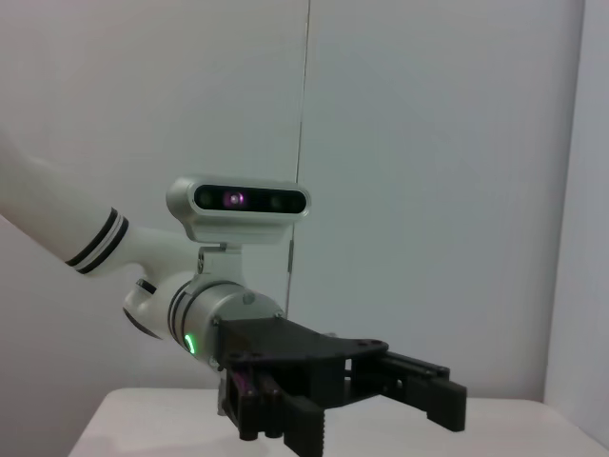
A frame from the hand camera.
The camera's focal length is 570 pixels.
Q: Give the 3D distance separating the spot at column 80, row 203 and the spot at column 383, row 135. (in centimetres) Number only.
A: 43.3
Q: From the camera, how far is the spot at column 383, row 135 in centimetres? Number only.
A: 74.8
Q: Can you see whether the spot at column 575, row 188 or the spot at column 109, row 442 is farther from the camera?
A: spot at column 575, row 188
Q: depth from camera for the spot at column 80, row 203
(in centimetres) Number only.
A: 41.7
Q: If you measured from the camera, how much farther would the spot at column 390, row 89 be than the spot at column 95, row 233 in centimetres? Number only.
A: 32.2
